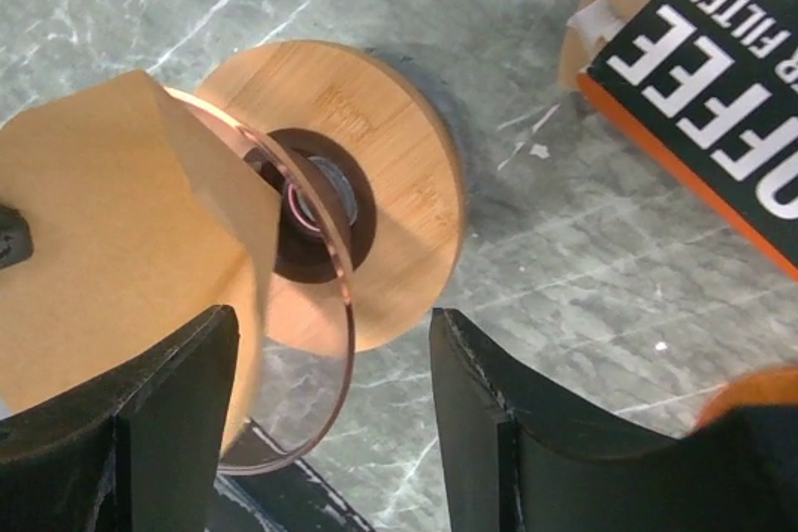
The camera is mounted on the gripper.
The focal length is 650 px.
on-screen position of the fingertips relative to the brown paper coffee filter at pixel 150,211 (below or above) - below
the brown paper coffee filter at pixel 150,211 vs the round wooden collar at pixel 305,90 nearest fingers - the brown paper coffee filter
